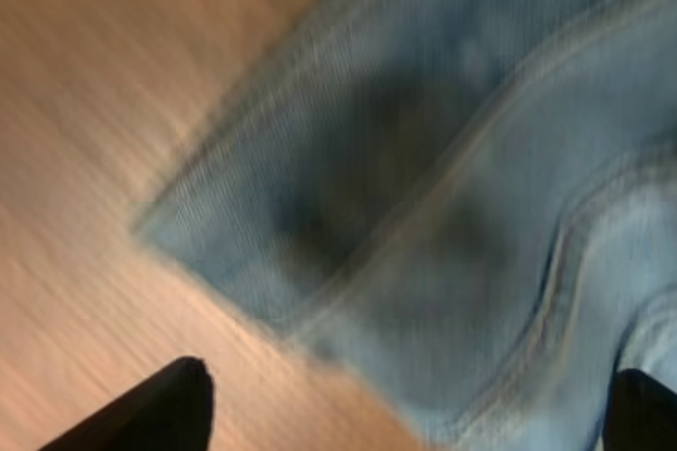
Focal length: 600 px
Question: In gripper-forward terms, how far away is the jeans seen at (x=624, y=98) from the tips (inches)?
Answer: 3 in

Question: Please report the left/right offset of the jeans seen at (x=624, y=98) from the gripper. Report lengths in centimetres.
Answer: 5 cm right

